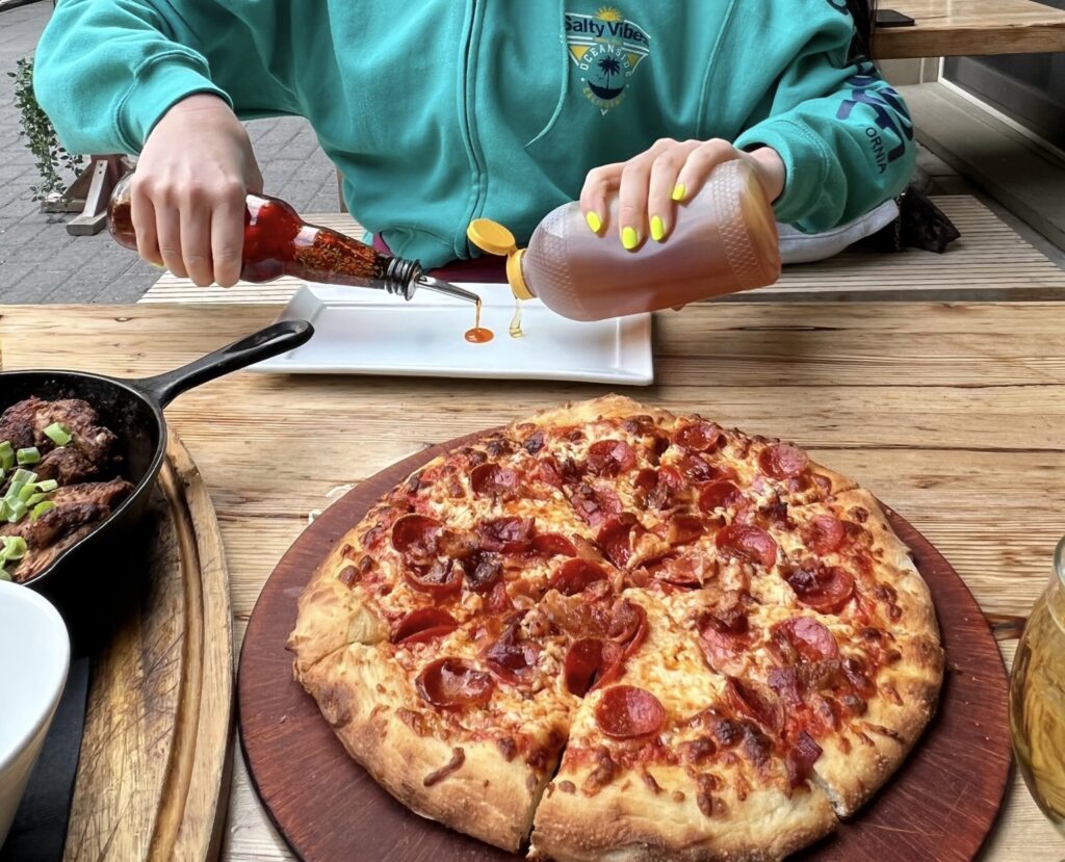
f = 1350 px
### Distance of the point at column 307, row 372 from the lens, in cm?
90.8

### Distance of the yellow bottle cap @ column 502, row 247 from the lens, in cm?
91.8

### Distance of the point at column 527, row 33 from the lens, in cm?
106.9

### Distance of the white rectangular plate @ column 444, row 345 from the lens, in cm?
93.7

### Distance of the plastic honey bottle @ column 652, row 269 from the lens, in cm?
82.9

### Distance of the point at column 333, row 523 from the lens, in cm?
77.2

